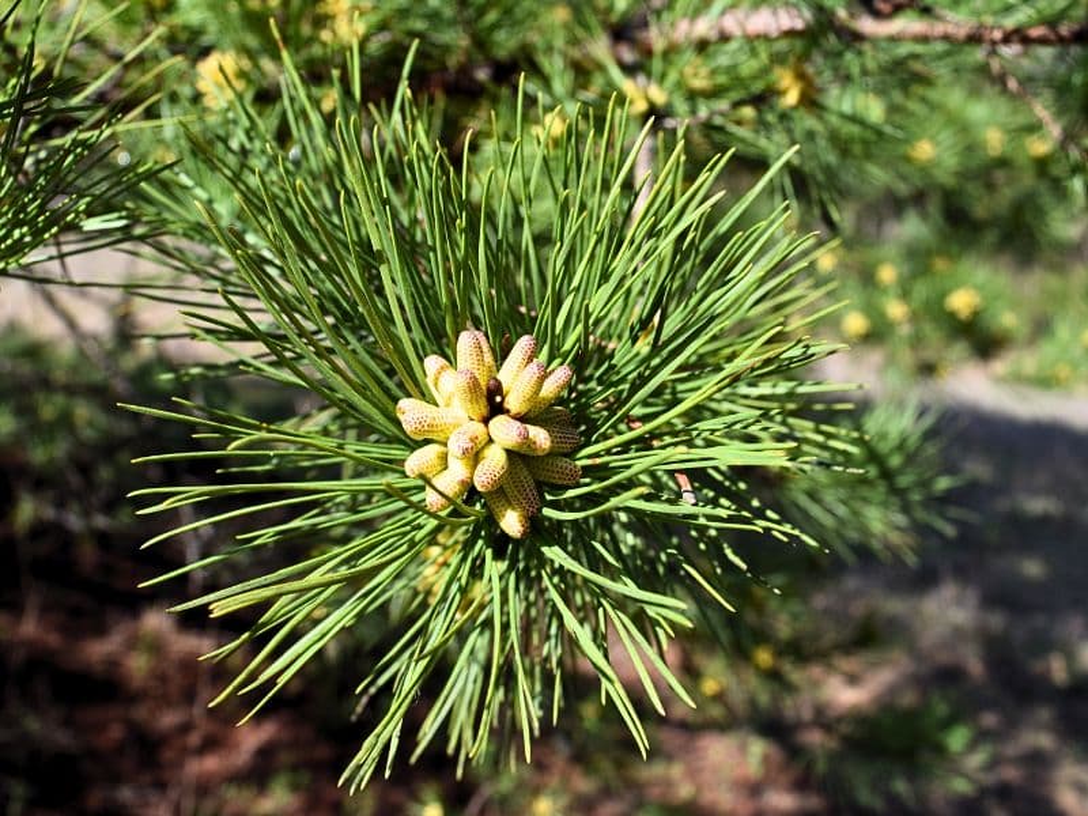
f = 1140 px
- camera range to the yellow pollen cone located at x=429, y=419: 20.3 cm
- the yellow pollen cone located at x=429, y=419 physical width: 0.6 cm
